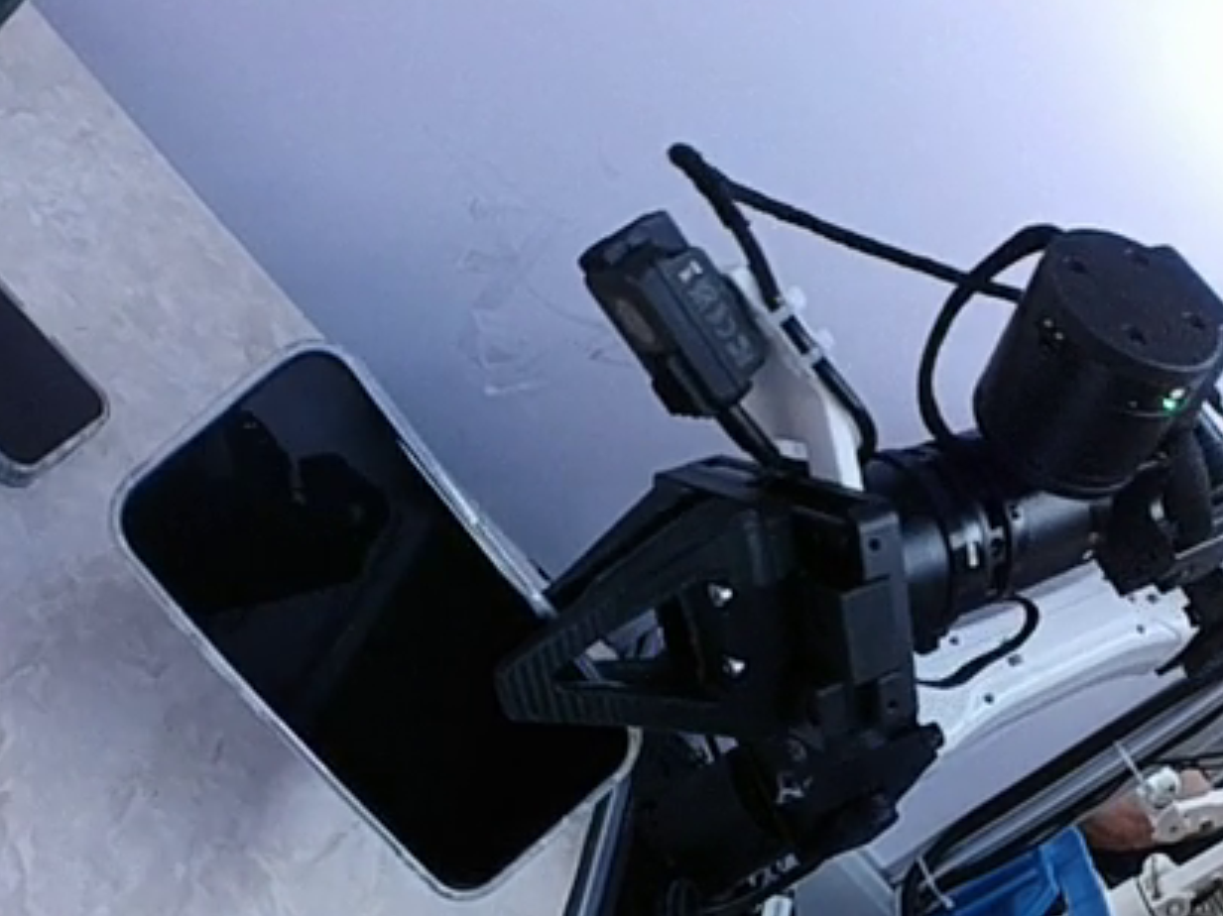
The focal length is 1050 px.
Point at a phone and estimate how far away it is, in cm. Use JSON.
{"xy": [307, 539], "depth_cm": 25.2}
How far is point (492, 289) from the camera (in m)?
0.653
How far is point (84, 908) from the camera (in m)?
0.265
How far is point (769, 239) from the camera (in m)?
0.617
